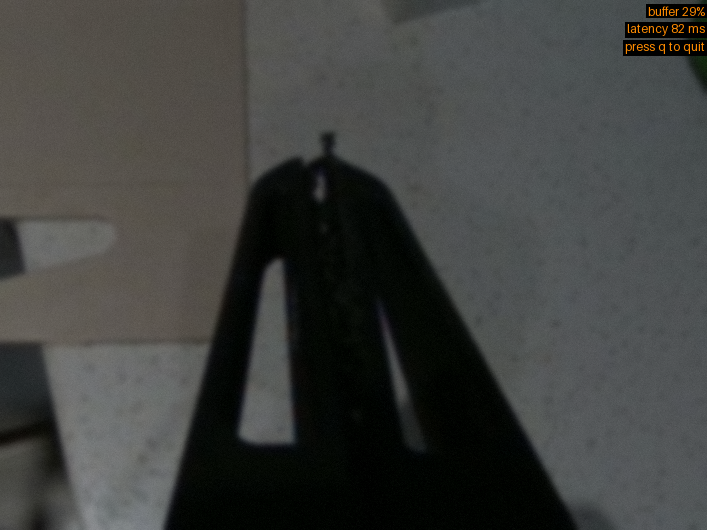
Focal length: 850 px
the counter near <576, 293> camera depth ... 33.0 centimetres
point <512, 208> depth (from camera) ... 33.9 centimetres
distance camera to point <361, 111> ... 34.4 centimetres
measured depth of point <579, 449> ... 30.9 centimetres
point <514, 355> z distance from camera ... 31.8 centimetres
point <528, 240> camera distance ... 33.5 centimetres
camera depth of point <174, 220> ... 31.4 centimetres
